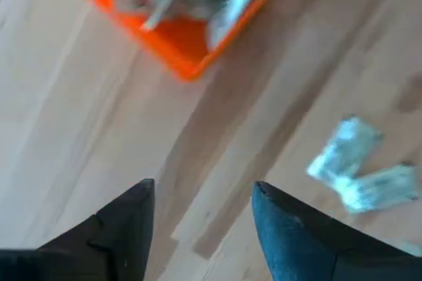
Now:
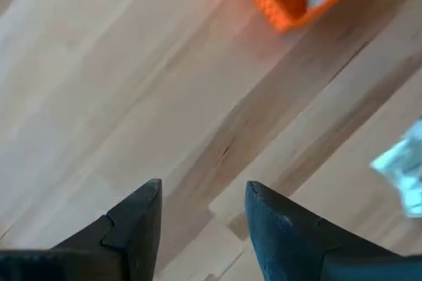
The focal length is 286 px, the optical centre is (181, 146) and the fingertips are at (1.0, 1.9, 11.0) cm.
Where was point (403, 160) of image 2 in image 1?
[335, 162]
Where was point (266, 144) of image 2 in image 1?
[209, 172]
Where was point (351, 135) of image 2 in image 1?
[283, 148]
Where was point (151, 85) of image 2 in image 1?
[96, 142]
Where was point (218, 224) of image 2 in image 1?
[183, 249]
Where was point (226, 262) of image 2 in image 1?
[198, 280]
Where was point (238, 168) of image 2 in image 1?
[189, 198]
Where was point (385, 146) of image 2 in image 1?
[316, 153]
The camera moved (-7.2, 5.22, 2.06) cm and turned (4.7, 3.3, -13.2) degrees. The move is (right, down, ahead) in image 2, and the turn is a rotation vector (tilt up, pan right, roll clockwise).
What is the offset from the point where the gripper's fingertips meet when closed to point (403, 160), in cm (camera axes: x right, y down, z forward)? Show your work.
Same point in image 1: (335, 162)
Lens distortion: small
Without the rotation = (335, 162) rotated by (-4.7, -3.3, 13.2) degrees = (306, 217)
Disparity in x = 306 - 403 = -97 px
Pixels from centre = 306 - 181 = 125 px
Depth = (focal length * move right - pixels from centre * move ahead) / disparity = (286 * (-7.2) - 125 * 2.06) / (-97) = (-2059.2 - 257.5) / (-97) = -2316.7 / (-97) = 23.9 cm
Right of the camera ~ 18.8 cm
Down from the camera ~ 1.2 cm
Offset = (right, down, depth) - fingertips = (18.8, 1.2, 23.9) - (1.0, 1.9, 11.0) = (17.8, -0.7, 12.9) cm
Between the fingers? no
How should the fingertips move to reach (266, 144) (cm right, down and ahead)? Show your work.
Same point in image 1: (209, 172)
Lens distortion: small
Without the rotation = (209, 172) rotated by (-4.7, -3.3, 13.2) degrees = (183, 199)
Disparity in x = 183 - 266 = -83 px
Pixels from centre = 183 - 181 = 2 px
Depth = (focal length * move right - pixels from centre * move ahead) / disparity = (286 * (-7.2) - 2 * 2.06) / (-83) = (-2059.2 - 4.12) / (-83) = -2063.32 / (-83) = 24.9 cm
Right of the camera = (x - centre x) * depth / focal length = (266 - 181) * 24.9 / 286 = 7.4 cm
Down from the camera = (y - centre y) * depth / focal length = (144 - 146) * 24.9 / 286 = -0.2 cm
Offset = (right, down, depth) - fingertips = (7.4, -0.2, 24.9) - (1.0, 1.9, 11.0) = (6.4, -2.1, 13.9) cm
Between the fingers? no
